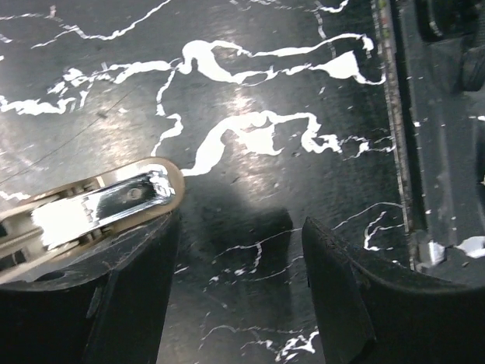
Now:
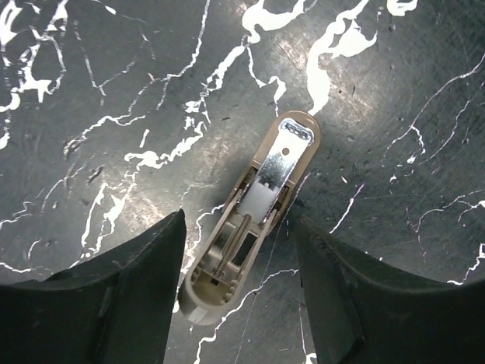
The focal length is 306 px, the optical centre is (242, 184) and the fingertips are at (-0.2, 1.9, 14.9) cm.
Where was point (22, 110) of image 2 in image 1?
out of view
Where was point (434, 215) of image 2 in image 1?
[226, 332]
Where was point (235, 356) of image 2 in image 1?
out of view
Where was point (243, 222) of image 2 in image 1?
[29, 233]
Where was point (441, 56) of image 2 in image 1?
[314, 204]
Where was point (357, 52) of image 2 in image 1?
[258, 152]
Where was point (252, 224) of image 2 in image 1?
[38, 242]
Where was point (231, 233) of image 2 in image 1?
[3, 236]
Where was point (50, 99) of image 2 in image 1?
out of view
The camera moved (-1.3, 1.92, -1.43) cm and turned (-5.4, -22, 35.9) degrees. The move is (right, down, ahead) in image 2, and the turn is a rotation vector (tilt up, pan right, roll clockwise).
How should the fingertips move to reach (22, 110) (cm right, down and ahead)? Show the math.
Same point in image 1: out of view, so can't triangulate
Estimated depth ~ 18.6 cm
Right of the camera ~ -13.6 cm
Down from the camera ~ -4.6 cm
Offset = (right, down, depth) - fingertips = (-13.6, -4.6, 18.6) - (-0.2, 1.9, 14.9) = (-13.4, -6.5, 3.7) cm
If I closed now, would that point be between the fingertips? no
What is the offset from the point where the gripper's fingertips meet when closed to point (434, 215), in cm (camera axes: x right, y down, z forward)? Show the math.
Same point in image 1: (226, 332)
Lens distortion: small
Corrected for the turn = (226, 332) rotated by (5.4, 22, -35.9) degrees = (428, 256)
Disparity in y = 256 - 215 = 41 px
Pixels from centre = 256 - 184 = 72 px
Depth = (focal length * move down - pixels from centre * move ahead) / disparity = (306 * 1.92 - 72 * (-1.43)) / 41 = (587.52 - (-102.96)) / 41 = 690.48 / 41 = 16.8 cm
Right of the camera = (x - centre x) * depth / focal length = (434 - 242) * 16.8 / 306 = 10.5 cm
Down from the camera = (y - centre y) * depth / focal length = (215 - 184) * 16.8 / 306 = 1.7 cm
Offset = (right, down, depth) - fingertips = (10.5, 1.7, 16.8) - (-0.2, 1.9, 14.9) = (10.7, -0.2, 1.9) cm
If I closed now, would that point be between the fingertips? no
